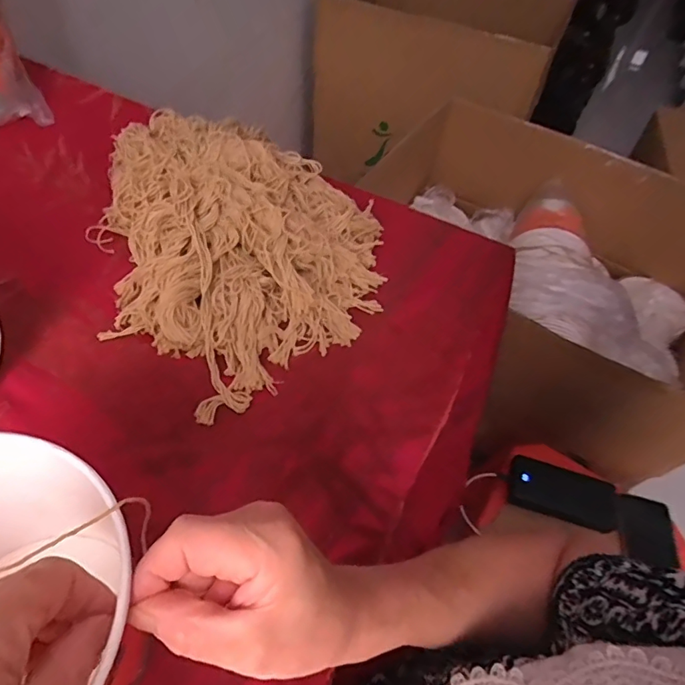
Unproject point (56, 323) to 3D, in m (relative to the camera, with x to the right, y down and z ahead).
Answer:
(-0.271, -0.018, 0.456)

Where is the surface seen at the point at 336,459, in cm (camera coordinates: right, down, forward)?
(-0.5, 9.5, 38.8)

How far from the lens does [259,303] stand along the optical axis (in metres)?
0.45

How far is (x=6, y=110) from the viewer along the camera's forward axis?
2.014 feet

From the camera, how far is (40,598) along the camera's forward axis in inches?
6.85

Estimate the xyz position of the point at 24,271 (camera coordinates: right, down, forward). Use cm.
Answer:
(-32.3, -7.3, 48.9)

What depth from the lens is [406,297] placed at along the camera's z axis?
49.6 cm

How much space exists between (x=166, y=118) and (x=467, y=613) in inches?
21.55

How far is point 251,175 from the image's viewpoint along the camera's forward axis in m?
0.50

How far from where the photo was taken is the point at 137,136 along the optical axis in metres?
0.51

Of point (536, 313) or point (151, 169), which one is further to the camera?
point (536, 313)

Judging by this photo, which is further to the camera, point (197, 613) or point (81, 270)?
point (81, 270)

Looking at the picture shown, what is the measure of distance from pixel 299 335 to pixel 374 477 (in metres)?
0.15

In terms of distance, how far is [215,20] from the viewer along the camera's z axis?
1748 millimetres

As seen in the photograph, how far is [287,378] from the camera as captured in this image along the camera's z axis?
429 millimetres

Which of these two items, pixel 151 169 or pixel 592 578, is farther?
pixel 151 169

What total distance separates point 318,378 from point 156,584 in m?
0.24

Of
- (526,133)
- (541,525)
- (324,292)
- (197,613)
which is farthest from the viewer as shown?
(526,133)

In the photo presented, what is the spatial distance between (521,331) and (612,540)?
0.34 meters

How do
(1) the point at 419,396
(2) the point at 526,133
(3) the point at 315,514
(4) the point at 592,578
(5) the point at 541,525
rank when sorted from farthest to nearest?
(2) the point at 526,133 > (5) the point at 541,525 > (1) the point at 419,396 > (3) the point at 315,514 > (4) the point at 592,578

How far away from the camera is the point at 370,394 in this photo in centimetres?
43.2

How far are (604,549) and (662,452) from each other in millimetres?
176

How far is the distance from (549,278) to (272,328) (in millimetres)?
520
